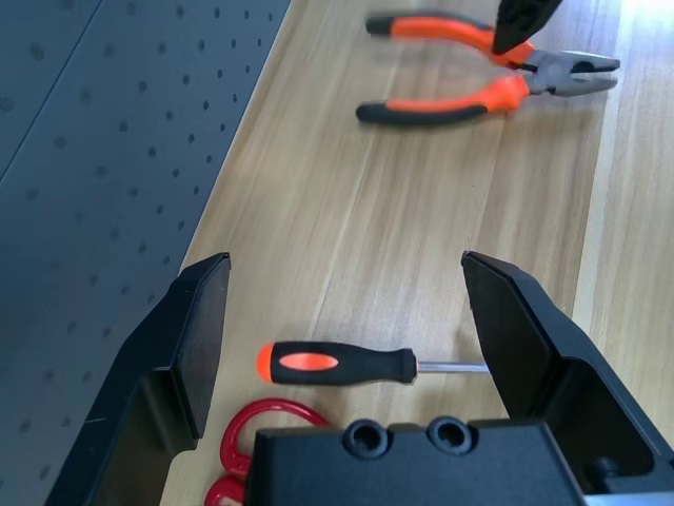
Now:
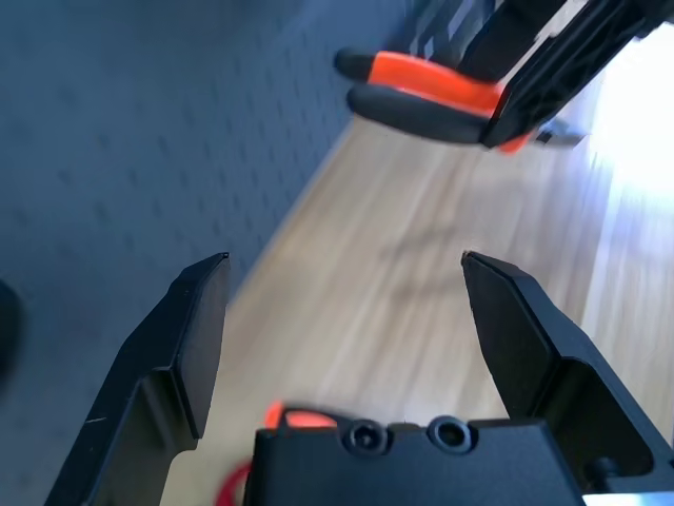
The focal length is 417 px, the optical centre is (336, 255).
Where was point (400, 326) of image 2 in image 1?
[389, 236]
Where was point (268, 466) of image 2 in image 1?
on the gripper
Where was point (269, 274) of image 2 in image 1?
[229, 197]
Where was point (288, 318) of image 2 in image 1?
[260, 245]
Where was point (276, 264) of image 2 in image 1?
[235, 183]
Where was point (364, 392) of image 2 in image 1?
[359, 316]
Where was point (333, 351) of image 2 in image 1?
[317, 275]
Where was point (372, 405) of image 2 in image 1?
[369, 329]
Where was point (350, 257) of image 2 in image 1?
[319, 162]
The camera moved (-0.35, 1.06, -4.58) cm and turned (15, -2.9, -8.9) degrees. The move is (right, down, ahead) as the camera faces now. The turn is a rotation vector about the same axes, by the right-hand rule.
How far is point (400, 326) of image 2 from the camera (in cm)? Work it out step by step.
In image 1: (389, 236)
Lens distortion: small
Without the rotation = (389, 236) rotated by (-15, 2.9, 8.9) degrees = (406, 357)
Shift in y = 357 - 326 = 31 px
Pixels from centre = 357 - 255 = 102 px
Depth = (focal length × move down - pixels from centre × move ahead) / shift = (417 × 1.06 - 102 × (-4.58)) / 31 = (442.02 - (-467.16)) / 31 = 909.18 / 31 = 29.3 cm
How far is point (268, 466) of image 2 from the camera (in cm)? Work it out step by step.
In image 1: it moves with the camera, so can't triangulate
Depth ≈ 5.7 cm
